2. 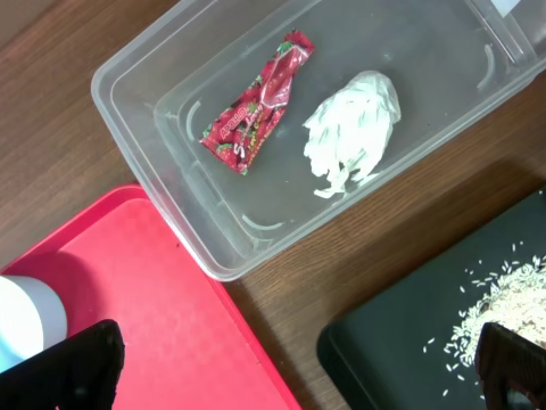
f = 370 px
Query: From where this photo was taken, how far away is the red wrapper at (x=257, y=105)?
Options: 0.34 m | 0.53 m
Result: 0.34 m
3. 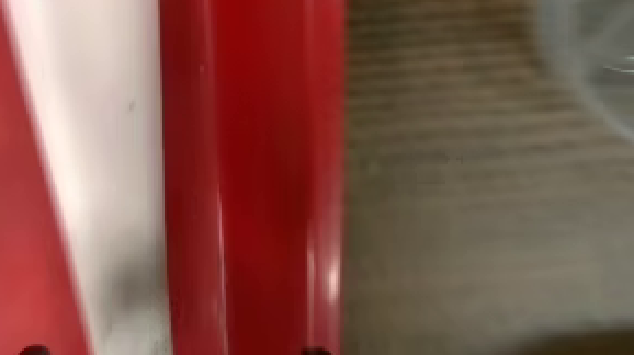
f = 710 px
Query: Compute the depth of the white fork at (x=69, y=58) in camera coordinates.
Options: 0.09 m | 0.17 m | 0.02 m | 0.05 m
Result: 0.09 m
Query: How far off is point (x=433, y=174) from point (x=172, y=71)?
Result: 0.05 m.
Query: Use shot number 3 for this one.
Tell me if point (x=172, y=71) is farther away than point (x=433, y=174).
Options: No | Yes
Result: No
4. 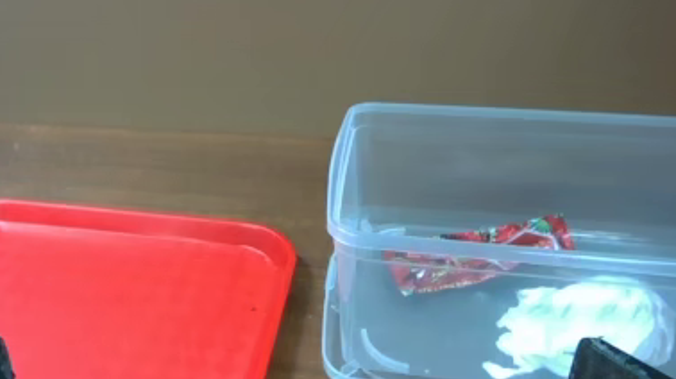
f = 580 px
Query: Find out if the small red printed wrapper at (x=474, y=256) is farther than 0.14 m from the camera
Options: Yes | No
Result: Yes
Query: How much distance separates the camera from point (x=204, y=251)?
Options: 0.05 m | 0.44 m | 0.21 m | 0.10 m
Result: 0.44 m
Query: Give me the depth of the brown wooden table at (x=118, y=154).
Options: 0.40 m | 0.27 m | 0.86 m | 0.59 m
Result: 0.59 m
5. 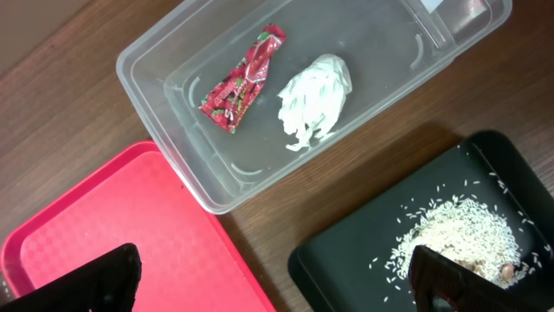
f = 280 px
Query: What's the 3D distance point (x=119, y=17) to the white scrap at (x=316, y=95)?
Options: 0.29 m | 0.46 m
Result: 0.29 m
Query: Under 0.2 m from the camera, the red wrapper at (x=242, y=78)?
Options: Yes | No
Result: No
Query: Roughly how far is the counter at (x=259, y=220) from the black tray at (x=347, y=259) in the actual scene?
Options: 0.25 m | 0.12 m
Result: 0.12 m
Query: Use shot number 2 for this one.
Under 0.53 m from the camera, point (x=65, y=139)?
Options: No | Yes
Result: Yes
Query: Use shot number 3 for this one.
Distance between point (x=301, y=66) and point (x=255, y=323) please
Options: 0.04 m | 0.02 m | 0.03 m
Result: 0.04 m
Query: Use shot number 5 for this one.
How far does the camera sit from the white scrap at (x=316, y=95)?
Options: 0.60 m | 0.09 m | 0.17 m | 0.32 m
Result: 0.32 m
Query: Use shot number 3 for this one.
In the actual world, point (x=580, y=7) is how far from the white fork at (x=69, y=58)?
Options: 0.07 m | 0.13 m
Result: 0.07 m
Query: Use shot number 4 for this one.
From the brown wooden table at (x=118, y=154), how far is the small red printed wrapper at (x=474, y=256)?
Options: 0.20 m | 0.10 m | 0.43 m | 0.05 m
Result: 0.43 m
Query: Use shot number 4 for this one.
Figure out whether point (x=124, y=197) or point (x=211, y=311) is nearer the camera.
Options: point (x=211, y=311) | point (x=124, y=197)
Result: point (x=211, y=311)
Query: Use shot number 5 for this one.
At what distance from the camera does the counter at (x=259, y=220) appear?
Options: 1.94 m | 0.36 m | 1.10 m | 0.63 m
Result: 0.36 m
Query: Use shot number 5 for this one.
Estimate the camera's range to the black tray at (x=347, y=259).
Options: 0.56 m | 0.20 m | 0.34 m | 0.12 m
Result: 0.34 m
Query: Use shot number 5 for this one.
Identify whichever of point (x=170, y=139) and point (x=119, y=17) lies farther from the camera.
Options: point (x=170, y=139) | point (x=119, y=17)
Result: point (x=119, y=17)
